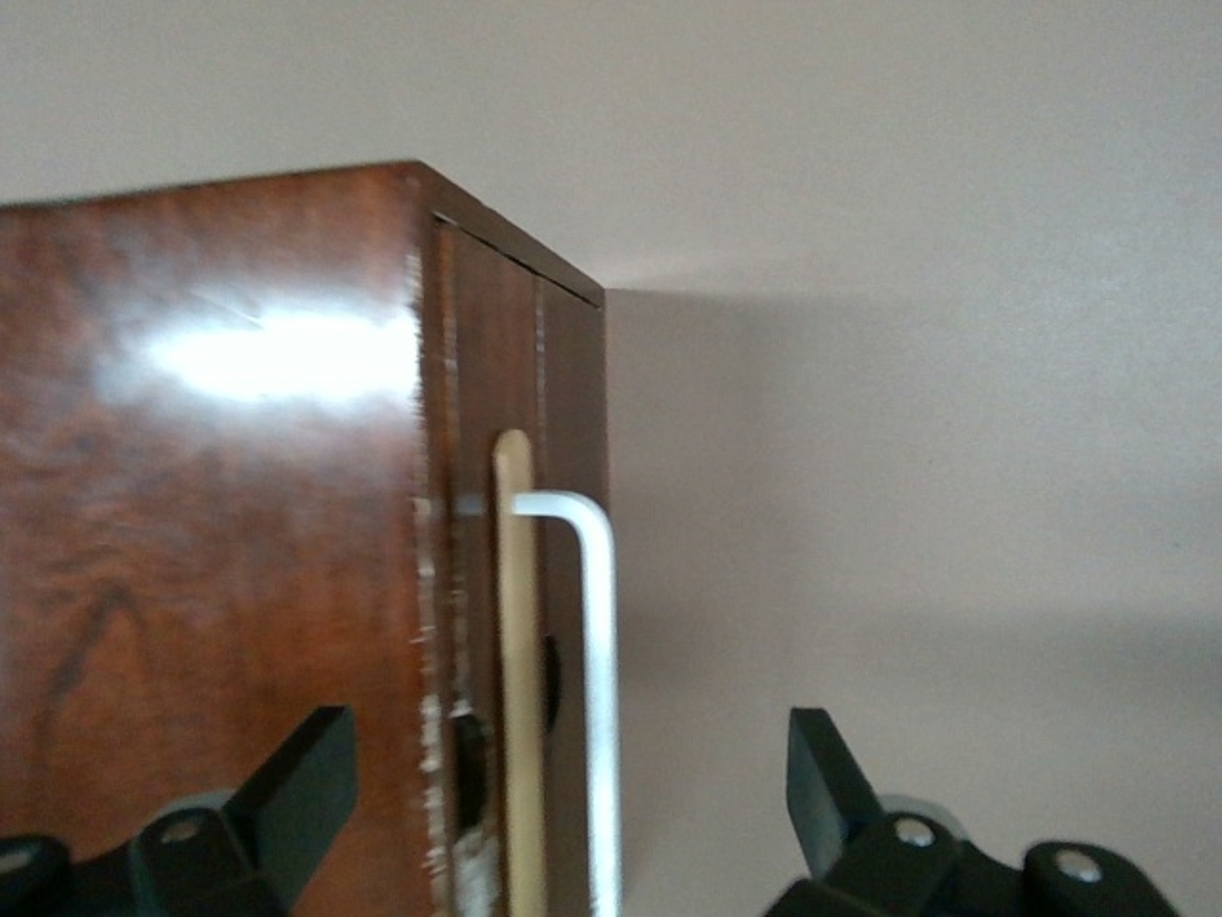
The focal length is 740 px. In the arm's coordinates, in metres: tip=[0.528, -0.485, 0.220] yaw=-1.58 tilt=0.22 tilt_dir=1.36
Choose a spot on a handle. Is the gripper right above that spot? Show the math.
Handle: pixel (579, 511)
Spot straight below the gripper: (694, 564)
Offset right in the picture: about -0.017 m
Offset up in the picture: about 0.045 m
Picture right, in the arm's axes = (cos(yaw), sin(yaw)) = (cos(-1.58), sin(-1.58)) = (-0.009, -1.000)
Picture up, in the arm's axes = (-sin(yaw), cos(yaw)) = (1.000, -0.009)
Move = offset right * picture right + offset up * picture up = -0.017 * (-0.009, -1.000) + 0.045 * (1.000, -0.009) = (0.045, 0.017) m
Goal = tip + move = (0.528, -0.485) + (0.045, 0.017) = (0.573, -0.468) m
Distance to move = sqrt(0.045^2 + 0.017^2) = 0.048 m
Lined up (within 0.02 m)? 0.048 >= 0.02, so no
